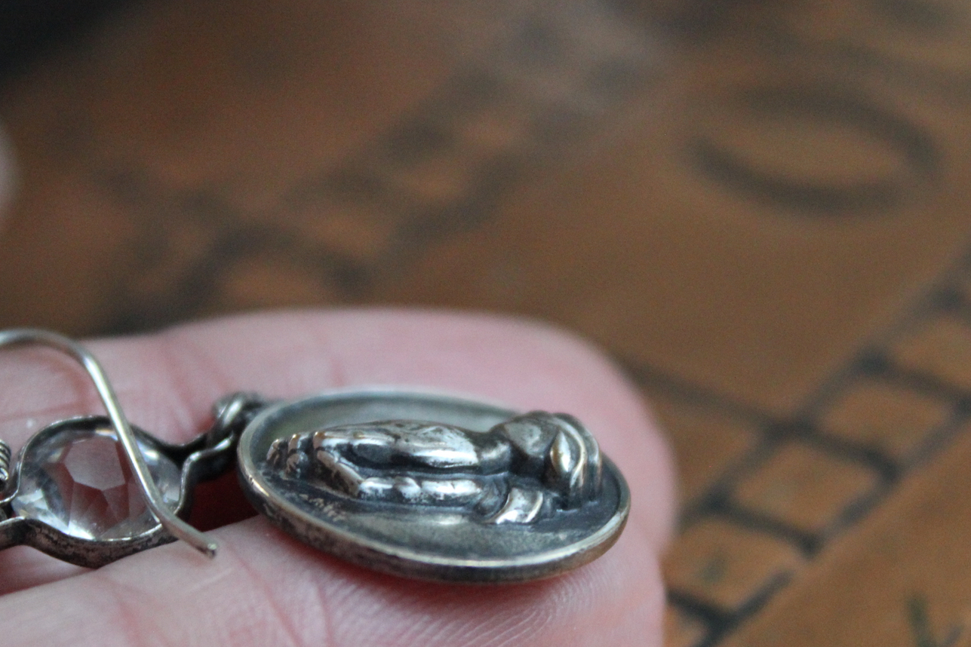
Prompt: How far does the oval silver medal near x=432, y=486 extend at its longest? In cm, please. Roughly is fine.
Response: 2 centimetres.

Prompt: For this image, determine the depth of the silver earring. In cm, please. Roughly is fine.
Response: 10 centimetres.

